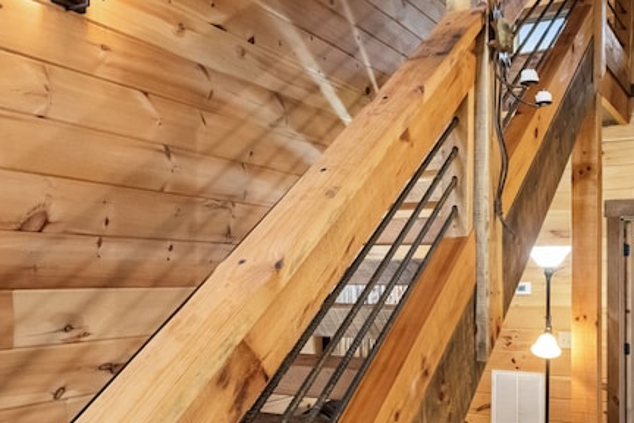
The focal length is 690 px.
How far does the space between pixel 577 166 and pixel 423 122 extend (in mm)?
2695

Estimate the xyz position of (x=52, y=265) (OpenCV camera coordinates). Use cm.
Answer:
(-70, 14, 190)

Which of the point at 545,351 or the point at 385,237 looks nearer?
the point at 385,237

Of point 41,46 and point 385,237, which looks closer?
point 41,46

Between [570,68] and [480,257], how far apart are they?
1778 mm

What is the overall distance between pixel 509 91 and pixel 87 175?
1.20 metres

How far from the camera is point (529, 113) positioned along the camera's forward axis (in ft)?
7.87

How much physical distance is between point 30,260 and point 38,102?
414mm

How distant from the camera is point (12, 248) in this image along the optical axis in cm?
180

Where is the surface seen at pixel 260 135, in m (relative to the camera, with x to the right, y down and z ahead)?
(-0.22, -0.29, 2.73)

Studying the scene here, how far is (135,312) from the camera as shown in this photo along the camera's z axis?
2.14m

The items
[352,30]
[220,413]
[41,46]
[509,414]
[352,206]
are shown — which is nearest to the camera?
[220,413]

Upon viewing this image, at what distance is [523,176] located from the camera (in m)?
2.21

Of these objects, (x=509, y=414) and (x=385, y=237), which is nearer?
(x=385, y=237)

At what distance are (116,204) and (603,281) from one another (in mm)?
3885

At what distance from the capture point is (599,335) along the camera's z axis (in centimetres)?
370

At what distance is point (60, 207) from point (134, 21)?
2.09 feet

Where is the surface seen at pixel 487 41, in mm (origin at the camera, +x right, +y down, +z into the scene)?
(410, -406, 1648)

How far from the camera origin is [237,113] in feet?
8.55

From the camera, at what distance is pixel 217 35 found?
252 cm

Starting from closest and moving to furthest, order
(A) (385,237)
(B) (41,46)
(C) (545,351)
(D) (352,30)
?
(B) (41,46)
(A) (385,237)
(D) (352,30)
(C) (545,351)

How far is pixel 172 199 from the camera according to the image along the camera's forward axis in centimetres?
230

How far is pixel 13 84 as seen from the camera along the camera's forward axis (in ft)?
5.99
